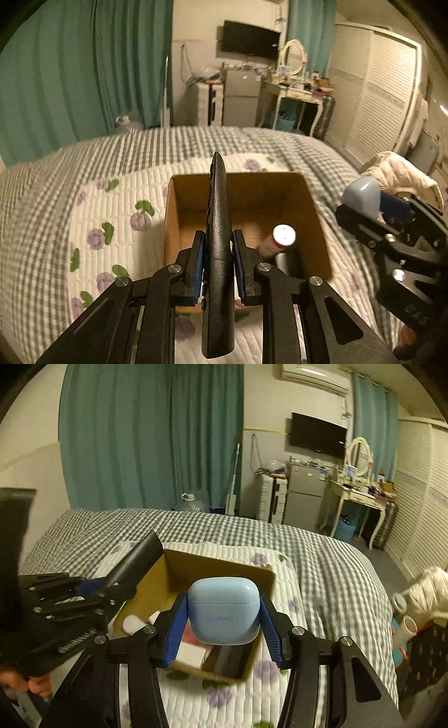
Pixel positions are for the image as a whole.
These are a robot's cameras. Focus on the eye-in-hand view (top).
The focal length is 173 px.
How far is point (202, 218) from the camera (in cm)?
32.8
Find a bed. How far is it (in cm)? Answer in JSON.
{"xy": [98, 213], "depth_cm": 30.3}
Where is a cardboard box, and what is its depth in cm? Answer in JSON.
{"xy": [313, 213], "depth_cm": 23.8}
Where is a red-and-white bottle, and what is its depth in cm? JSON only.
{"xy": [280, 240], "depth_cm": 23.6}
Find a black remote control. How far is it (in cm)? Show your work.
Pixel: (218, 252)
Endpoints: (205, 255), (232, 255)
Span in the image = 232 − 205 = 27 px
True span ≈ 1.5 cm
Distance = focal length × true span ÷ span in the image = 173 × 1.5 ÷ 27 = 9.6 cm
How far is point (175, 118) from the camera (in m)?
2.009
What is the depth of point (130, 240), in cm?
28.2
